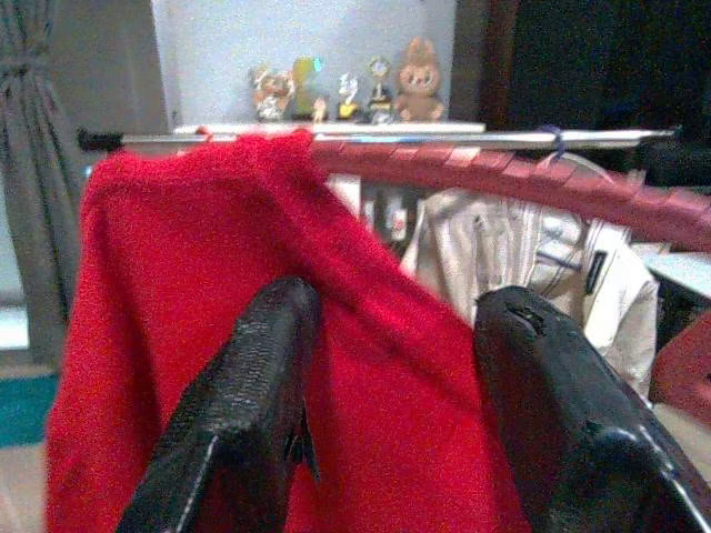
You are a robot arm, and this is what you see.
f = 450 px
Looking through the camera, pixel (487,343) is about 86 millimetres away.
Relative to the camera, pixel (200,292) sits at a depth of 105 millimetres.
The estimated distance from pixel (200,292) to pixel (487,343) is 65 millimetres.
Between pixel (240,250) and pixel (577,492), the one that comes first in depth is pixel (577,492).
Pixel (481,358) has a depth from the camera of 89 millimetres.
Measured point to point, pixel (240,250) and pixel (547,138) are 650 millimetres apart.
The distance between the camera and pixel (547,138) comes out to 650 millimetres.
Seen from the camera, pixel (177,159) lies at a depth of 97 millimetres.
